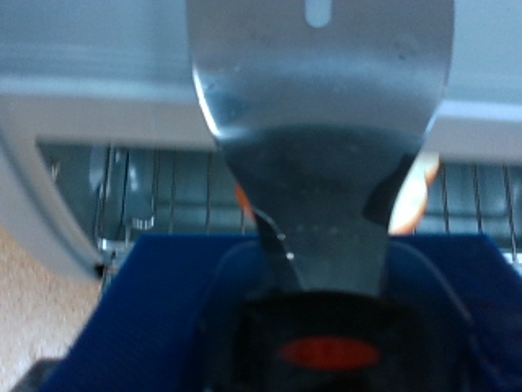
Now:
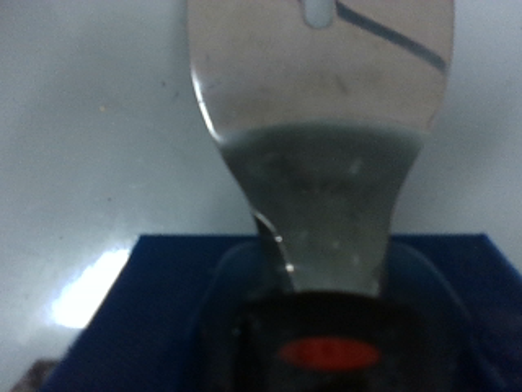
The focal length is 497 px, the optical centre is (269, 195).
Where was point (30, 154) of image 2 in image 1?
out of view
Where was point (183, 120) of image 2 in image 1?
out of view
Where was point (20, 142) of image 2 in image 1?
out of view
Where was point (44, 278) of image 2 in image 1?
out of view
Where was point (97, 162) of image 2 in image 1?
out of view
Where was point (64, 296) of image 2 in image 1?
out of view
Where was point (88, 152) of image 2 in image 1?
out of view
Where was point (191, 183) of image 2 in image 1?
out of view
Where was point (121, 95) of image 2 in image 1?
out of view
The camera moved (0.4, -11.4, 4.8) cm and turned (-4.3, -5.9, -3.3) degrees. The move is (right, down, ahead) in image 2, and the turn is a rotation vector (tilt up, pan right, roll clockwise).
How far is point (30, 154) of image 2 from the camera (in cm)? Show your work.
Match in image 1: out of view, so can't triangulate
Depth by eye ≈ 11.6 cm
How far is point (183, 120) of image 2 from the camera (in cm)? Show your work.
Match in image 1: out of view, so can't triangulate
Depth by eye ≈ 11.8 cm
